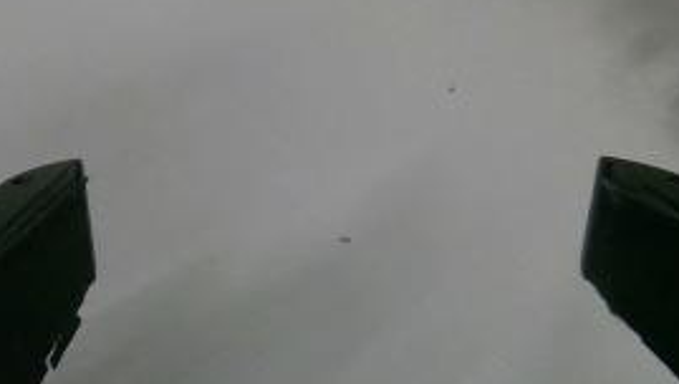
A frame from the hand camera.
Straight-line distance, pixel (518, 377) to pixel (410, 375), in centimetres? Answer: 2.5 cm
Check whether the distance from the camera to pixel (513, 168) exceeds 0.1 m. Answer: yep
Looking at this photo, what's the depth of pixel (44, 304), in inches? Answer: 2.9 in
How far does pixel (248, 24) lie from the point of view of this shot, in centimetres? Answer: 17.3 cm
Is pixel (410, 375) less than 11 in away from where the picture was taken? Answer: yep
